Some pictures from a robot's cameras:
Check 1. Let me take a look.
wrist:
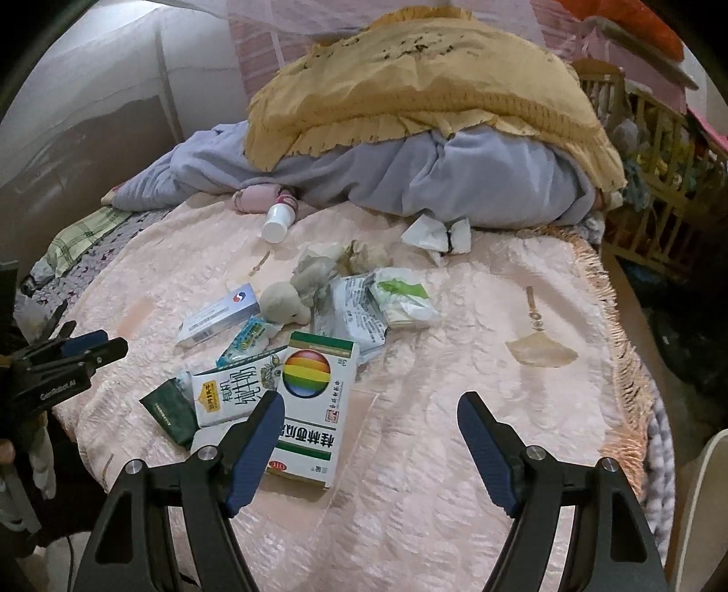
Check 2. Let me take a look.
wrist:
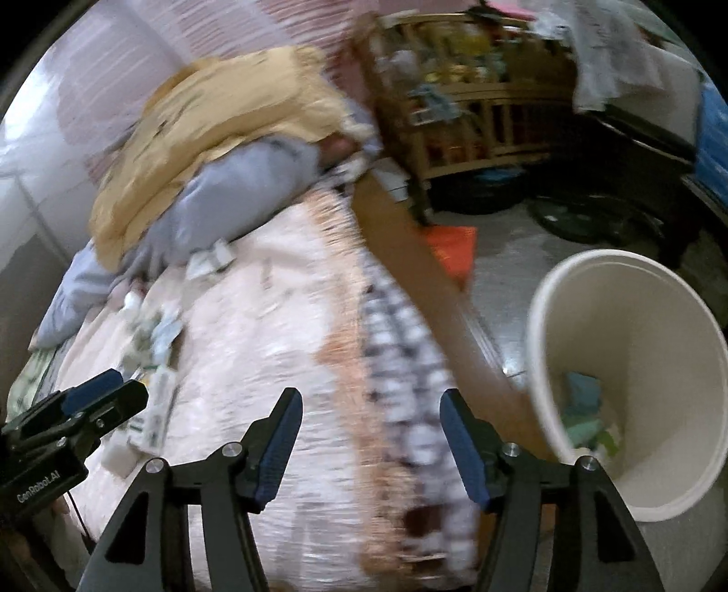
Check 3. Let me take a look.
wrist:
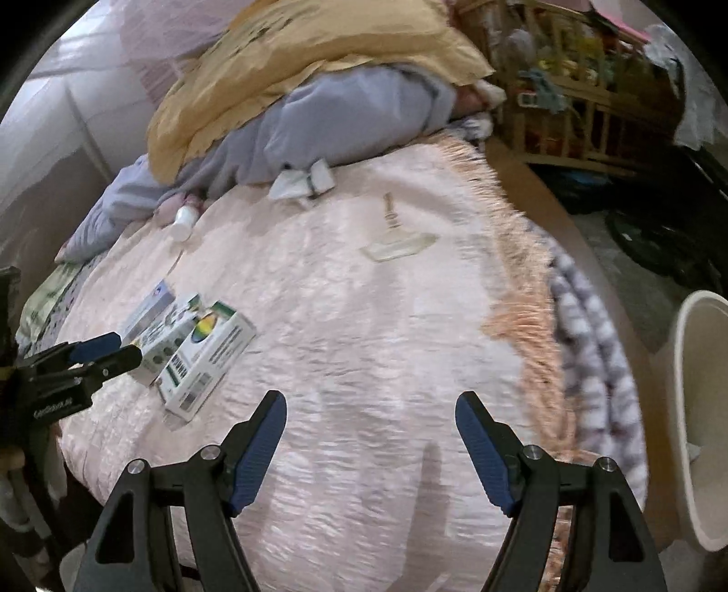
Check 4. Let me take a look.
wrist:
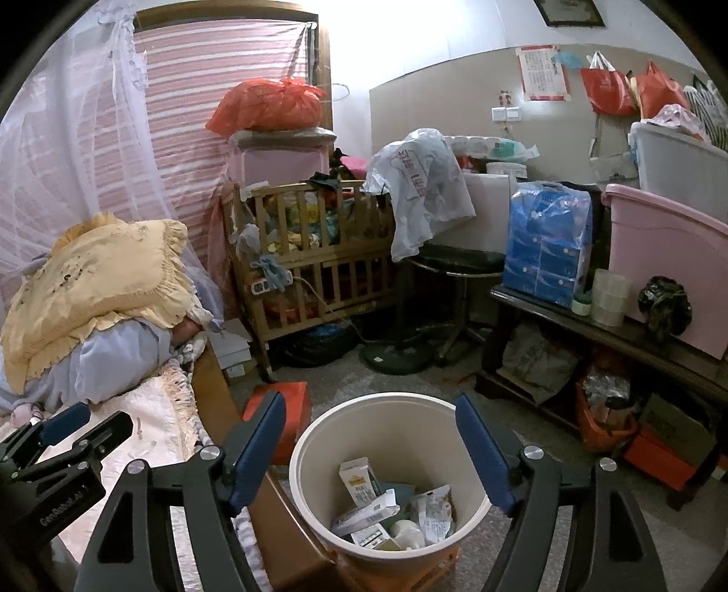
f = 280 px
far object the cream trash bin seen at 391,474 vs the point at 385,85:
The point at 385,85
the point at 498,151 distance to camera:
92.9 cm
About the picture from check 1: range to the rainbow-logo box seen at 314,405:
18.1 cm
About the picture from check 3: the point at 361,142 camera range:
31.0 cm
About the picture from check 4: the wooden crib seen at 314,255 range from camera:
114.5 cm
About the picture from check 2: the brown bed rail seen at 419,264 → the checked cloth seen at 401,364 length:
12.9 cm
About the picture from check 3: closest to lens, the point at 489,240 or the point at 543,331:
The point at 543,331
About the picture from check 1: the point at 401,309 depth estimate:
26.9 cm
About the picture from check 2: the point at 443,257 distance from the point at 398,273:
54.4 cm
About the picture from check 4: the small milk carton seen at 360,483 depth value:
40.4 cm
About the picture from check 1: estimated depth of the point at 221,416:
20.1 cm
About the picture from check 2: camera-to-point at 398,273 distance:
27.4 cm
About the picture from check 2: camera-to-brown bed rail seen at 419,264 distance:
27.5 cm
